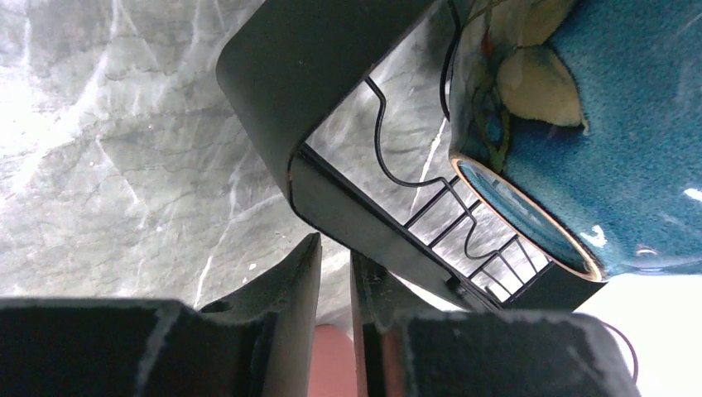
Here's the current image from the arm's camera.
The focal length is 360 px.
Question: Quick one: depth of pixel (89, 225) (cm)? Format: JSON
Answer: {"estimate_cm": 12.6}

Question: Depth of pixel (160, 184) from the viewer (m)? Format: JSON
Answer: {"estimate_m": 0.129}

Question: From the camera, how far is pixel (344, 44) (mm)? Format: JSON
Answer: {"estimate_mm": 85}

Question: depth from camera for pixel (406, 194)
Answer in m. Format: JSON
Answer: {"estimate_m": 0.210}

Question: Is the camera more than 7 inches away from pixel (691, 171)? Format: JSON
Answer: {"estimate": false}

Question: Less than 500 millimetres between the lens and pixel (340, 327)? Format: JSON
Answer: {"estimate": true}

